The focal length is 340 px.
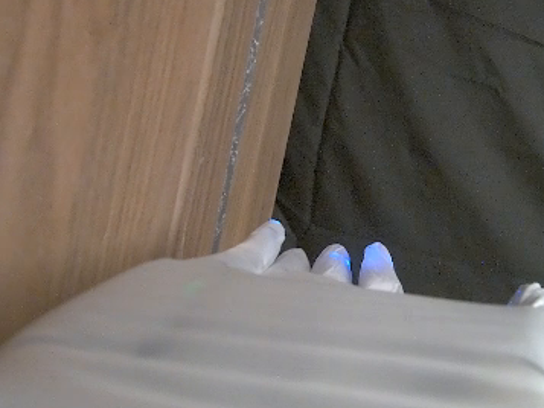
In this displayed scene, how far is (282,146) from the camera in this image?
515 mm

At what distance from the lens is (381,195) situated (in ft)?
1.744

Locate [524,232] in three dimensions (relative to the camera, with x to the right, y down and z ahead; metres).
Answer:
(0.431, 0.042, 0.495)

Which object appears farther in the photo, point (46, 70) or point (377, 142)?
point (377, 142)

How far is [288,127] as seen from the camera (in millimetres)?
529

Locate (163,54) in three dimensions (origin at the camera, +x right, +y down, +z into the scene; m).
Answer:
(-0.046, -0.062, 0.177)

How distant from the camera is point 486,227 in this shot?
19.87 inches

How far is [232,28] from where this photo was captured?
247 mm

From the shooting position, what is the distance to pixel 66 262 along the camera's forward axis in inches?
5.70

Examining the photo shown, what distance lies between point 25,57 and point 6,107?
0.045 ft

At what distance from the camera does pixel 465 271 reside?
0.509m

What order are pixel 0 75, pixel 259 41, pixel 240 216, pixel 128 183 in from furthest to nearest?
1. pixel 240 216
2. pixel 259 41
3. pixel 128 183
4. pixel 0 75

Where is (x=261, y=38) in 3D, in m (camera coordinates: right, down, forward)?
(-0.005, -0.129, 0.311)

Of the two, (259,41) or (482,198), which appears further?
(482,198)

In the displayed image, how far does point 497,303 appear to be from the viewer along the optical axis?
0.501 meters

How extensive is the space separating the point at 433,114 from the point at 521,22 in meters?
0.211

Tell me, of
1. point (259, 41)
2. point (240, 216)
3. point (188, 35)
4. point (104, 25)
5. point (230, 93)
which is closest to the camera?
point (104, 25)

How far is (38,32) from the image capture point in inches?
4.62

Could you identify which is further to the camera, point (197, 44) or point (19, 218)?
point (197, 44)

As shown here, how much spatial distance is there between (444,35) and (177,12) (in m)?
0.498

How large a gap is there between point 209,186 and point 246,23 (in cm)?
11.4

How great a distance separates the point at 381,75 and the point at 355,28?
7.8 centimetres

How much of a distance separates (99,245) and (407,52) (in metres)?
0.526
